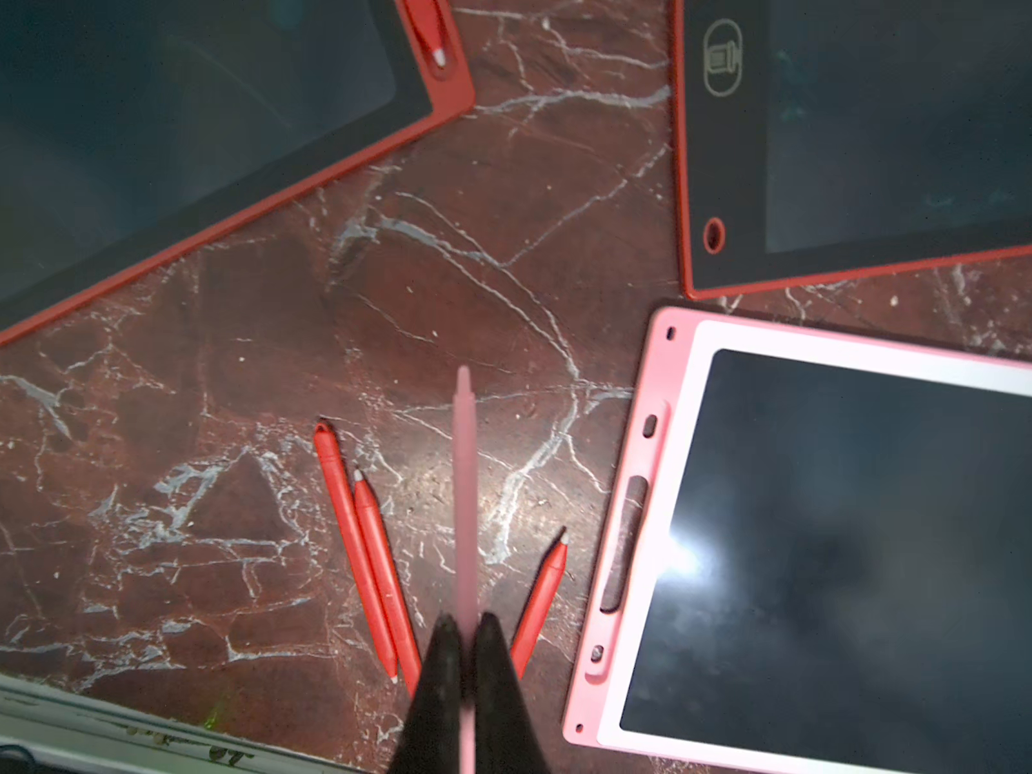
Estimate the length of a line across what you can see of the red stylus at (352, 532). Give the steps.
Real span ≈ 11.5 cm
Edge pixels: (320, 422), (396, 679)
Span in the image = √((396 − 320)² + (679 − 422)²) = 268 px
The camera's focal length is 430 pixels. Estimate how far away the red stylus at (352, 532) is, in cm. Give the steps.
Depth = focal length × real span ÷ span in the image = 430 × 11.5 ÷ 268 = 18.5 cm
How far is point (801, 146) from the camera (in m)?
0.148
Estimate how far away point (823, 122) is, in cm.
14.6
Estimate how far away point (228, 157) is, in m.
0.153
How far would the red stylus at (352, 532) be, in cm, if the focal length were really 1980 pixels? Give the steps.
Depth = focal length × real span ÷ span in the image = 1980 × 11.5 ÷ 268 = 85.0 cm
